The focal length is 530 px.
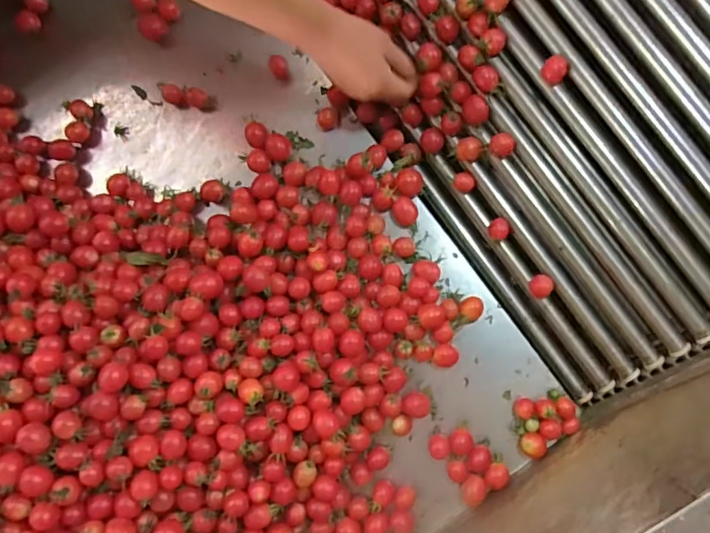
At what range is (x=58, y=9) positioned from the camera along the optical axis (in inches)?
28.25

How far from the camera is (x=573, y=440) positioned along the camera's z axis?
23.14 inches

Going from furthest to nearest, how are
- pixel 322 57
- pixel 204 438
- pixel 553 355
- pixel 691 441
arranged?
pixel 553 355 > pixel 204 438 > pixel 322 57 > pixel 691 441

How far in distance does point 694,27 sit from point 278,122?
0.477 meters

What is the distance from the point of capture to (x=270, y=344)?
1.979 feet

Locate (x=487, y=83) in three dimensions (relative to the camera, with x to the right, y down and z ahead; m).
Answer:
(0.152, -0.210, 0.594)

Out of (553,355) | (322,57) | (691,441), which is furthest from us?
(553,355)

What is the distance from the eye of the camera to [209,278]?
613 mm

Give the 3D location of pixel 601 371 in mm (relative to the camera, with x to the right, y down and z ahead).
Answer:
(301, 128, 625)

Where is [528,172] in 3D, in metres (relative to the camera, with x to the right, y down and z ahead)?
(0.210, -0.113, 0.623)

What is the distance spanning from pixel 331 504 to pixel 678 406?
387mm

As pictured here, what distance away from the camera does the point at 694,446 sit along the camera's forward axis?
1.363 ft

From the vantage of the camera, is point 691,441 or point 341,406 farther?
point 341,406

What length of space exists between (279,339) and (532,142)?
37.6 centimetres

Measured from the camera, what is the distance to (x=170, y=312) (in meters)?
0.592

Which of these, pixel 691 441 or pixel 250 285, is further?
pixel 250 285

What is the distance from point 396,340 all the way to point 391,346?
0.011m

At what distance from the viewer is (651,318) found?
585mm

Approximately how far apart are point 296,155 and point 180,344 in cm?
26.9

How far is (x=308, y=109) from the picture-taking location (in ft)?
2.238

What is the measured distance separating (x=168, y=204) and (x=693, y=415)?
623 millimetres

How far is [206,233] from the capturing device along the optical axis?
0.649 metres
